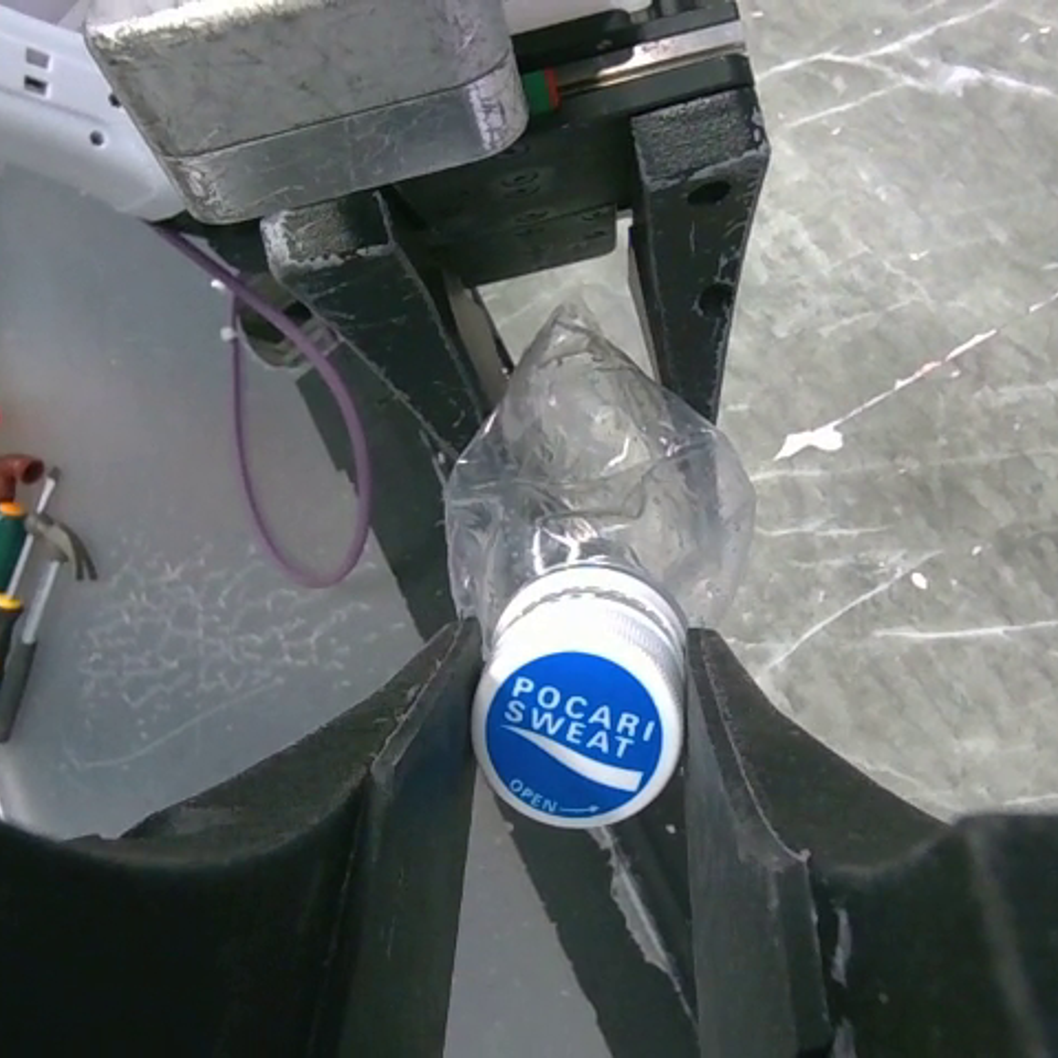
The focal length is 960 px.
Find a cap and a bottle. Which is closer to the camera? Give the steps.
Cap: pixel (578, 721), depth ≈ 13.0 cm
Bottle: pixel (598, 486), depth ≈ 18.3 cm
Depths: 13.0 < 18.3
Answer: cap
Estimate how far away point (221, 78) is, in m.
0.098
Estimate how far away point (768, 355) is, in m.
0.475
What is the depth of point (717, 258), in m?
0.180
